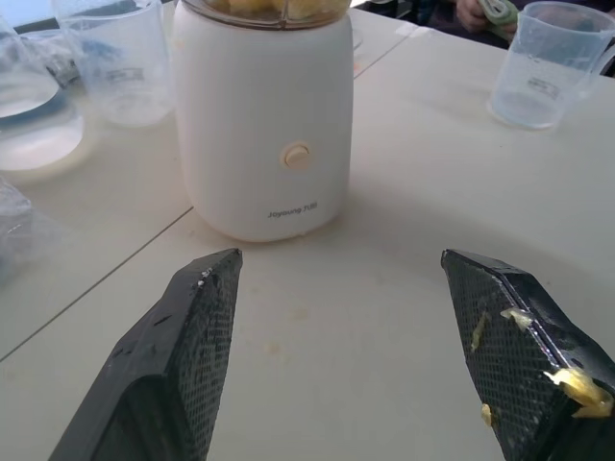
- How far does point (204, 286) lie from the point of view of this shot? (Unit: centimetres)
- 7.2 cm
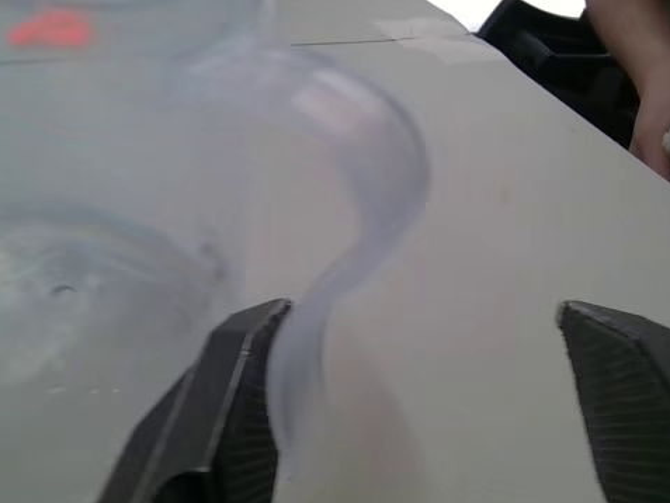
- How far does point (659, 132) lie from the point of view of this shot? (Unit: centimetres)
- 44.8 cm
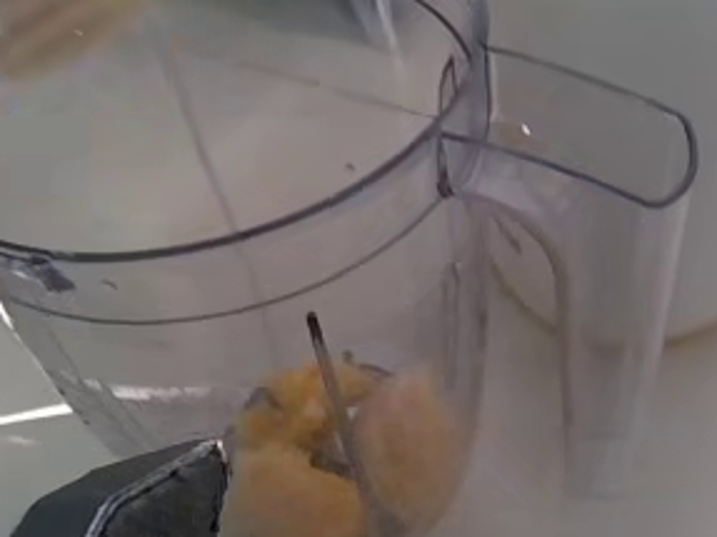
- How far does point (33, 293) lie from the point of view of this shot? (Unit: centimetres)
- 19.1 cm
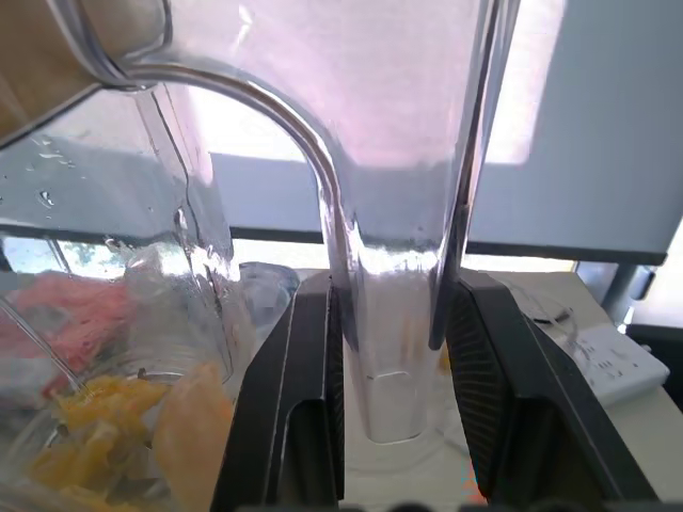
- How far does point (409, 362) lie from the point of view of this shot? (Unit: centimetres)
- 9.4 cm
